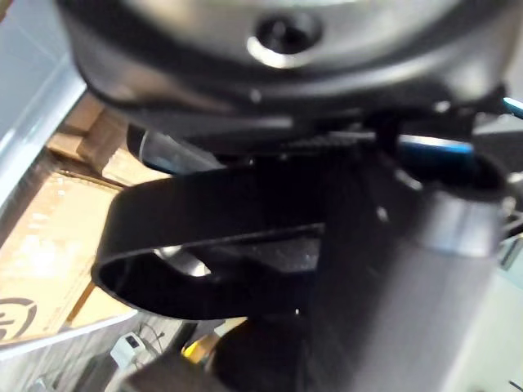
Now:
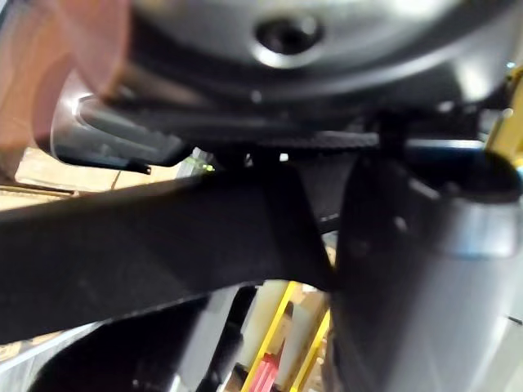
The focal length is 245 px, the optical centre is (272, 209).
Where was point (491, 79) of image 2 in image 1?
on the gripper
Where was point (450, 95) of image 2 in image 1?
on the gripper
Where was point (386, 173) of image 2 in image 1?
on the gripper
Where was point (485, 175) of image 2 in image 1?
on the gripper
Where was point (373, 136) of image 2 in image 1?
on the gripper
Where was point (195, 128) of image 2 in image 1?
on the gripper
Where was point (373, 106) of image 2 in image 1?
on the gripper
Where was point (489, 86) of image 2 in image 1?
on the gripper
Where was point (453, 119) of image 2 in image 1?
on the gripper
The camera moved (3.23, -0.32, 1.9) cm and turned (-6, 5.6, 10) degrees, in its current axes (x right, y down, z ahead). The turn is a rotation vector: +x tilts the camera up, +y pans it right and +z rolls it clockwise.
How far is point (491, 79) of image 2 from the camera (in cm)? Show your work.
In image 1: it moves with the camera, so can't triangulate
Depth ≈ 4.2 cm
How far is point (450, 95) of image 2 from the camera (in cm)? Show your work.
In image 1: it moves with the camera, so can't triangulate
Depth ≈ 4.5 cm
